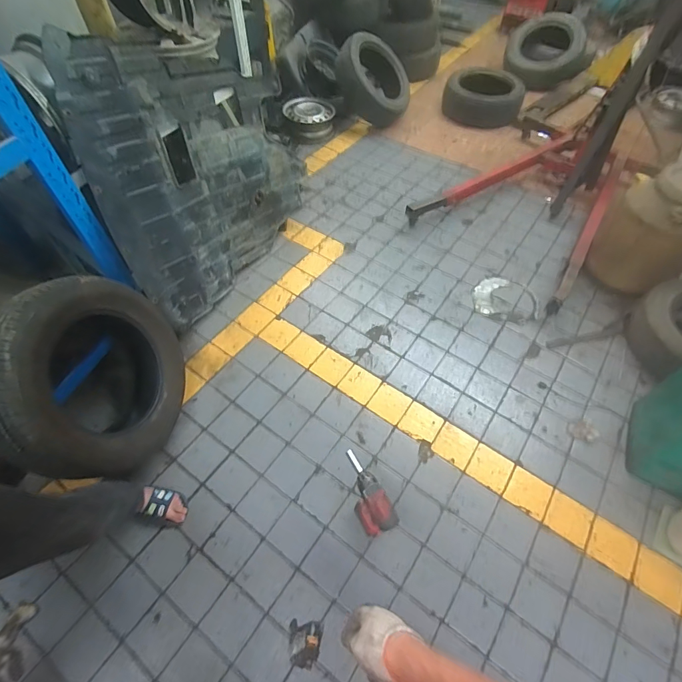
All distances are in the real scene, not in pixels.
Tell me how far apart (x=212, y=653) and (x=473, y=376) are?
136.9 cm

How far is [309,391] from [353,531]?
57.3 centimetres

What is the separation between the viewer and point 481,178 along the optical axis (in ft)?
7.996

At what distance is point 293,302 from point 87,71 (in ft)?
3.703

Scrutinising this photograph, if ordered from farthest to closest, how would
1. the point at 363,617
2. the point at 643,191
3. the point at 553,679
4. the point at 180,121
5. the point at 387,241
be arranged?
the point at 387,241 > the point at 643,191 > the point at 180,121 > the point at 553,679 > the point at 363,617

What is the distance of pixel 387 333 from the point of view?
181.4 cm

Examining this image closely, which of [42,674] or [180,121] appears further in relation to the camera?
[180,121]

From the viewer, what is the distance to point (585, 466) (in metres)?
1.490

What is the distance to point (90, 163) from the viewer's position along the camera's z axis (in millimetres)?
1242

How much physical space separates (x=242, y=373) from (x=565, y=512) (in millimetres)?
1383

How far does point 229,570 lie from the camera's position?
4.192 ft

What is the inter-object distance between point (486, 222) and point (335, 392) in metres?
1.467

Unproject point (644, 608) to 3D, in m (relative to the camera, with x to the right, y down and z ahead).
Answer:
(0.978, 0.862, 1.223)

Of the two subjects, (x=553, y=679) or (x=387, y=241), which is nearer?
(x=553, y=679)

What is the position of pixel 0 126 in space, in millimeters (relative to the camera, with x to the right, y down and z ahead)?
(-895, -564, 996)

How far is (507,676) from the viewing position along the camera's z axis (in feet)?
3.695

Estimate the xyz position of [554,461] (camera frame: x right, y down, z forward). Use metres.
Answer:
(0.842, 0.477, 1.495)

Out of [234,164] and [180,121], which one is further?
[234,164]

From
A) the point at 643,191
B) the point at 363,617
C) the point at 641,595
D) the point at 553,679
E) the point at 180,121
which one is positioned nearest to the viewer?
the point at 363,617

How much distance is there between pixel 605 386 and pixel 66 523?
200.6 cm

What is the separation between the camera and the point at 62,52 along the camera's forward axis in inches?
44.20

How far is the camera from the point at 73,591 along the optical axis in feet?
4.106

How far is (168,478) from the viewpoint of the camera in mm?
1454
